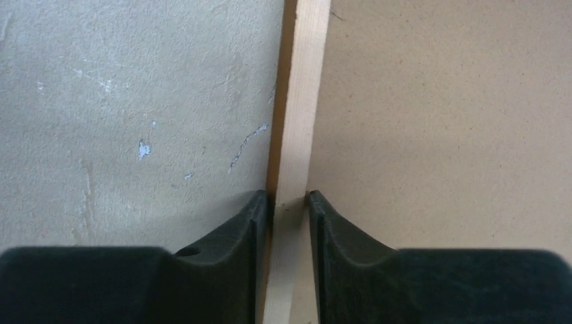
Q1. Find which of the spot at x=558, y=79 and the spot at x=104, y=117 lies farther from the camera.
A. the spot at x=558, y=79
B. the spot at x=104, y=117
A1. A

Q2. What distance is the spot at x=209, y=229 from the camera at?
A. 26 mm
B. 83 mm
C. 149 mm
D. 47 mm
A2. C

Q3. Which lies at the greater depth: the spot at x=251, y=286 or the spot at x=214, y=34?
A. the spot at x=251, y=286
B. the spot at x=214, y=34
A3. B

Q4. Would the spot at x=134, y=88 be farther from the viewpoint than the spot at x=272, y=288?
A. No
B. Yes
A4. A

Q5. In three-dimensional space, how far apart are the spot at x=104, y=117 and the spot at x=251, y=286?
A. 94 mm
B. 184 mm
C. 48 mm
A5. A

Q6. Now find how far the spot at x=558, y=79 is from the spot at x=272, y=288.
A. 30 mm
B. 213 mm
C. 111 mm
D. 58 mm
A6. B

